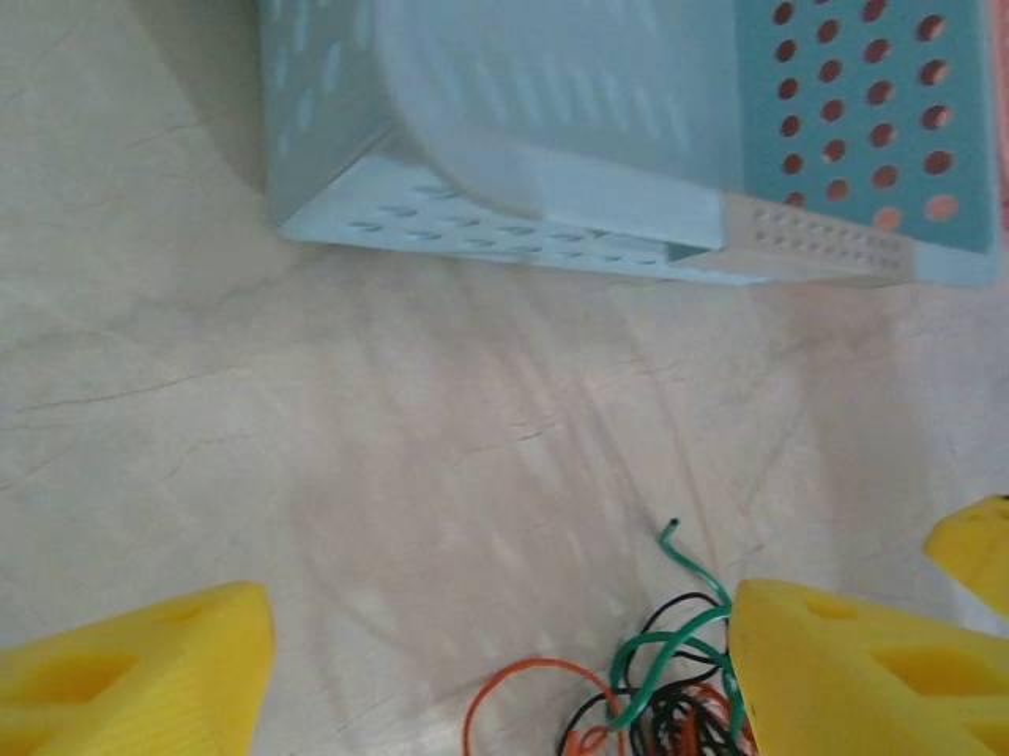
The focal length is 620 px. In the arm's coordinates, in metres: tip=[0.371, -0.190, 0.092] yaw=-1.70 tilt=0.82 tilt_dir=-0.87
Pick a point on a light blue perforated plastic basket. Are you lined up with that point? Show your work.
Light blue perforated plastic basket: pixel (702, 140)
Going straight down, the gripper lands at: (326, 552)
Gap right in the image ~ 0.142 m
Gap up in the image ~ 0.142 m
Image right, in the arm's axes = (cos(yaw), sin(yaw)) = (cos(-1.70), sin(-1.70)) = (-0.129, -0.992)
Image up, in the arm's axes = (-sin(yaw), cos(yaw)) = (0.992, -0.129)
Move = gap right * image right + gap up * image up = 0.142 * (-0.129, -0.992) + 0.142 * (0.992, -0.129) = (0.123, -0.159) m
New position = tip + move = (0.371, -0.190) + (0.123, -0.159) = (0.494, -0.349) m
Distance to move = sqrt(0.123**2 + (-0.159)**2) = 0.201 m
Lined up (within 0.02 m)? 0.201 >= 0.02, so no
